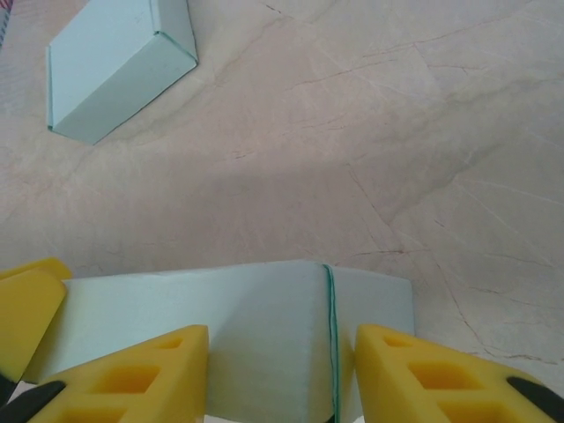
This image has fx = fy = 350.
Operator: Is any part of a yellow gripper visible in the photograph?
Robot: Yes, parts of a yellow gripper are visible.
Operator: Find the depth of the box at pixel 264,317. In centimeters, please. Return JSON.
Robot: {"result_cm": 9}
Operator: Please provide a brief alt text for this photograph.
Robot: Yellow gripper at a pale box
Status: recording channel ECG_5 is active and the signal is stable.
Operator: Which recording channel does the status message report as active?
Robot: ECG_5
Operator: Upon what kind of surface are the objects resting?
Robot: A beige, marble-patterned surface
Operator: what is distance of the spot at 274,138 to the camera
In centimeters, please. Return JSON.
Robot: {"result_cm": 23}
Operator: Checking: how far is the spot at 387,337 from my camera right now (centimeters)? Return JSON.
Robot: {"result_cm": 8}
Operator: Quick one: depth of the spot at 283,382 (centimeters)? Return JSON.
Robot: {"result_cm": 8}
